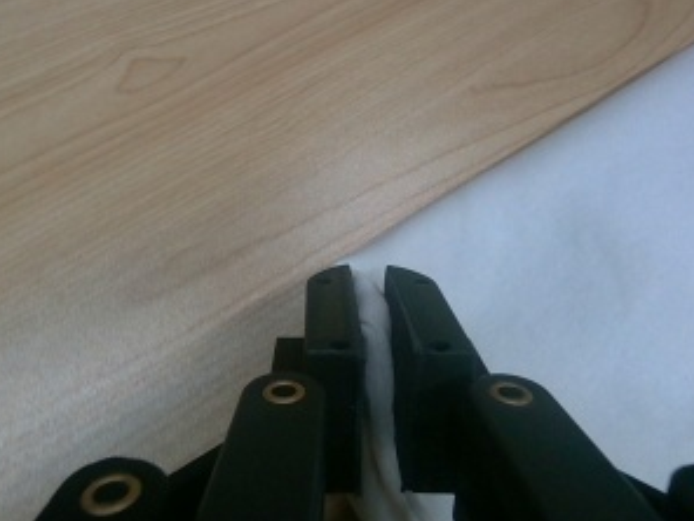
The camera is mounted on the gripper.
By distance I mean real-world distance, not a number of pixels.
**Question:** Give an estimate of the distance between the point at (334, 407) and the point at (284, 275). Tell me briefly.
**Answer:** approx 48 millimeters

**Question:** Could you tell me how far apart the point at (111, 360) and the point at (343, 519) really are? Tell me briefly.
**Answer:** ~57 millimeters

**Question:** I want to know how far the point at (167, 167) is from the camera. Answer in a sentence.
**Answer:** I'd say 126 millimeters.

**Question:** Is the point at (376, 289) out past 200 millimeters from the camera? Answer yes or no.
**Answer:** no

**Question:** Estimate the camera's range to the point at (284, 275). Answer in a sentence.
**Answer:** The camera is 118 millimeters from the point at (284, 275).

**Question:** How far is the point at (343, 519) from me, looking through this camera? Tell me briefly.
**Answer:** Somewhere near 80 millimeters.

**Question:** Which is nearer to the camera, would you say: the point at (334, 407) or the point at (674, 146)? Answer in a sentence.
**Answer:** That's the point at (334, 407).

